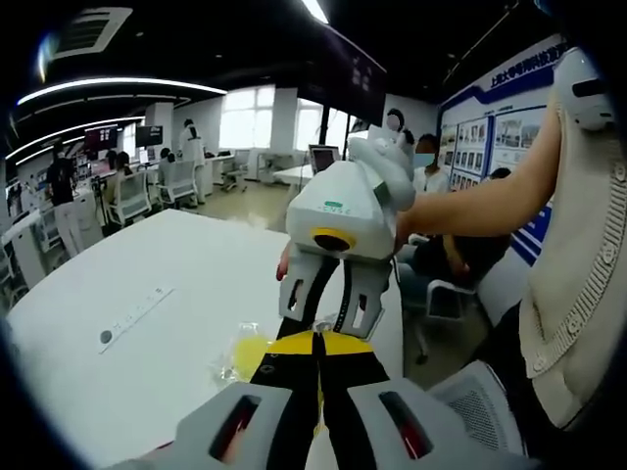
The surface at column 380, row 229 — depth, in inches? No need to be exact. 4
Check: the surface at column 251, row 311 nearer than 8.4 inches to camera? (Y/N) N
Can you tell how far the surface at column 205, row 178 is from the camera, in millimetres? 3581
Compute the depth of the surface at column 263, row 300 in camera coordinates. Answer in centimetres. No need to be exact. 46
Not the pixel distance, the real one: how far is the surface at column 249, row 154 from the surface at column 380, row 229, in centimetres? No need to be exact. 518
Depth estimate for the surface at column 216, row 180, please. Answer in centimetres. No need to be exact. 424
